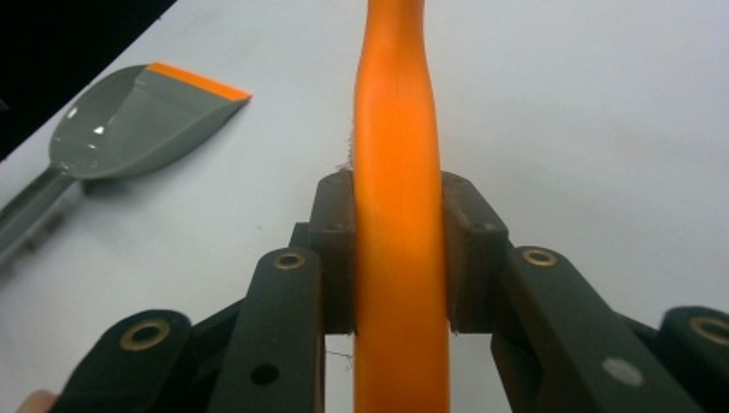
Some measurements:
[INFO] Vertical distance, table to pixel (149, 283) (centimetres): 0.0
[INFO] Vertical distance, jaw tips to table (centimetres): 10.4
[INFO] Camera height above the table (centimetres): 20.2
